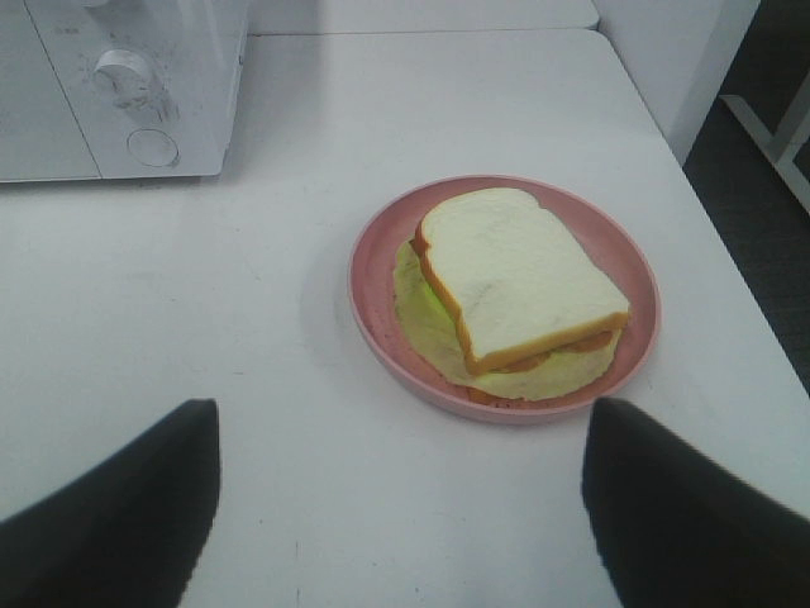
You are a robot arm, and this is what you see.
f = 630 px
Prompt: The sandwich at <519, 280> is on the left or the right of the end effector?
Response: right

Prompt: Give the along-axis distance from the fingertip plane to the sandwich at <519, 280>. In inches, please. Roughly is fine.
Response: 11

Prompt: Quick check: fingertips to the round pink plate at <381, 305>, along the approach axis, how far (inches)? Roughly is fine.
Response: 12

